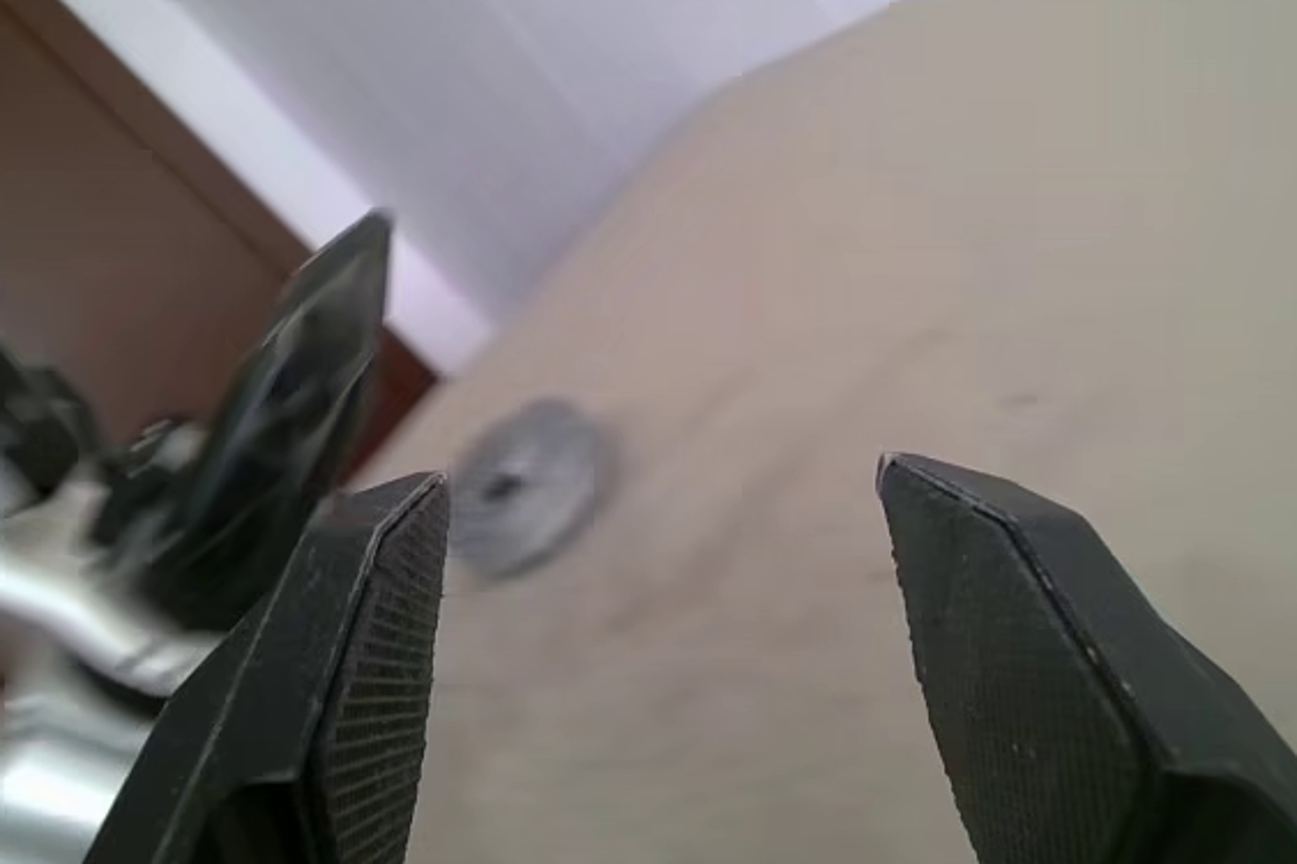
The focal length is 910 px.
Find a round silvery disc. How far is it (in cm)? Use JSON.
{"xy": [535, 475], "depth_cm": 44.9}
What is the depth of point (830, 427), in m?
0.31
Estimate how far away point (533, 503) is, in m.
0.42
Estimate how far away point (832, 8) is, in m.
0.69
